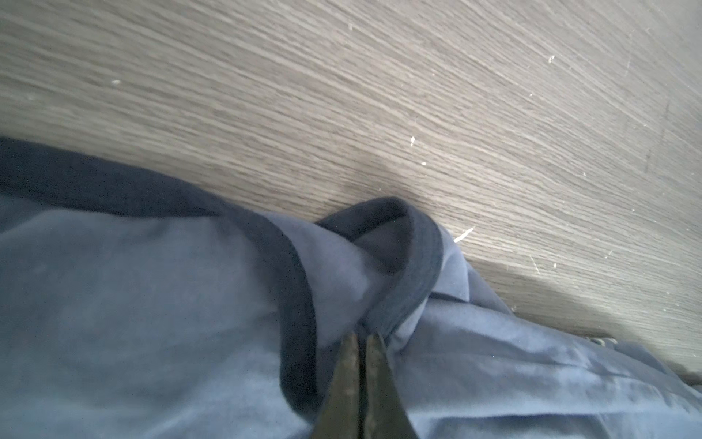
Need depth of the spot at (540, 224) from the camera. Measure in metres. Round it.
0.15 m
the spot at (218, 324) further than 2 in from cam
Yes
